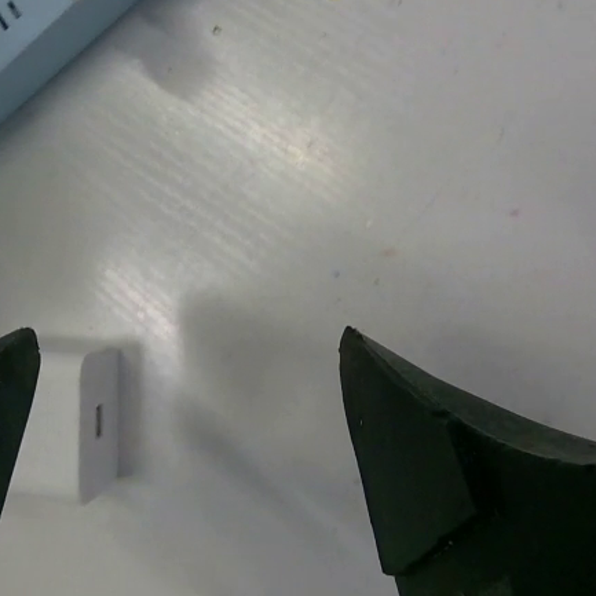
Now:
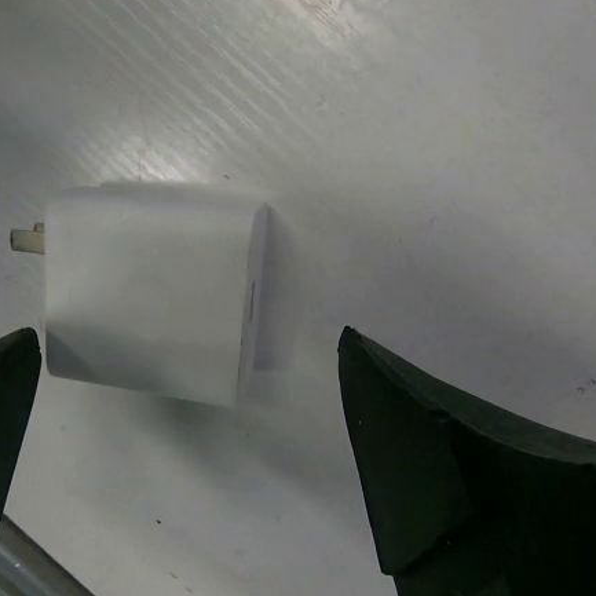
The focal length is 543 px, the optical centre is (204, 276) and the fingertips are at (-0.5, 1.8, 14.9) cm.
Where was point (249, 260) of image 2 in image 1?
[85, 390]
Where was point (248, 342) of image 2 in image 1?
[97, 454]
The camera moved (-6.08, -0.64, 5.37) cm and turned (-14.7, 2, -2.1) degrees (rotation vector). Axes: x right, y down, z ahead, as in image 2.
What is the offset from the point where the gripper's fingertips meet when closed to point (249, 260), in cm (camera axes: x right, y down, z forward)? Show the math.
Same point in image 1: (85, 390)
Lens distortion: small
Corrected for the turn = (85, 390) rotated by (14.7, -2, 2.1) degrees = (66, 245)
Shift in x = 66 - 249 = -183 px
Pixels from centre = 66 - 204 = -138 px
Depth = (focal length * move right - pixels from centre * move ahead) / shift = (543 * (-6.08) - (-138) * 5.37) / (-183) = (-3301.44 - (-741.06)) / (-183) = -2560.38 / (-183) = 14.0 cm
Right of the camera = (x - centre x) * depth / focal length = (249 - 204) * 14.0 / 543 = 1.2 cm
Down from the camera = (y - centre y) * depth / focal length = (260 - 276) * 14.0 / 543 = -0.4 cm
From the fingertips = (right, down, depth) - fingertips = (1.2, -0.4, 14.0) - (-0.5, 1.8, 14.9) = (1.7, -2.2, -0.9) cm
If I closed now, would that point be between the fingertips? no
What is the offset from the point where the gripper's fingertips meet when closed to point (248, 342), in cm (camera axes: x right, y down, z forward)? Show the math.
Same point in image 1: (97, 454)
Lens distortion: small
Corrected for the turn = (97, 454) rotated by (14.7, -2, 2.1) degrees = (79, 305)
Shift in x = 79 - 248 = -169 px
Pixels from centre = 79 - 204 = -125 px
Depth = (focal length * move right - pixels from centre * move ahead) / shift = (543 * (-6.08) - (-125) * 5.37) / (-169) = (-3301.44 - (-671.25)) / (-169) = -2630.19 / (-169) = 15.6 cm
Right of the camera = (x - centre x) * depth / focal length = (248 - 204) * 15.6 / 543 = 1.3 cm
Down from the camera = (y - centre y) * depth / focal length = (342 - 276) * 15.6 / 543 = 1.9 cm
From the fingertips = (right, down, depth) - fingertips = (1.3, 1.9, 15.6) - (-0.5, 1.8, 14.9) = (1.8, 0.1, 0.7) cm
If I closed now, would that point be between the fingertips? yes
